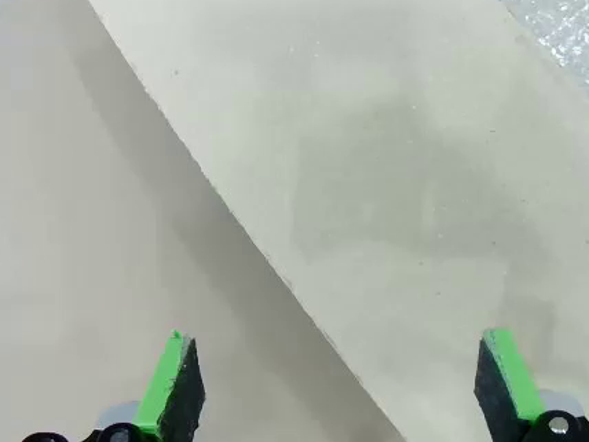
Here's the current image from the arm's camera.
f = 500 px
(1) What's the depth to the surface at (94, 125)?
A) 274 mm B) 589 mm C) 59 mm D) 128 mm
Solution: A
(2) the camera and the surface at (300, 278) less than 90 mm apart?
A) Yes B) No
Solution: B
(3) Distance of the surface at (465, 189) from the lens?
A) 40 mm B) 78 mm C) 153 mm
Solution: C
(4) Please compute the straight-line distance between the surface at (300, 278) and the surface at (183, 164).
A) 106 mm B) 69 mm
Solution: A
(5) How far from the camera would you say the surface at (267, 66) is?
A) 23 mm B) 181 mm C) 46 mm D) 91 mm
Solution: B
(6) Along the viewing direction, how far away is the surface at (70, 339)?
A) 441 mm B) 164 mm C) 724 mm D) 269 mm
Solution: D
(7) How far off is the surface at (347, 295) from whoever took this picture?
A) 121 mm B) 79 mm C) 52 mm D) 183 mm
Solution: D
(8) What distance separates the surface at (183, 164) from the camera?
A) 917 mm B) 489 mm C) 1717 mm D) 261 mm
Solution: D
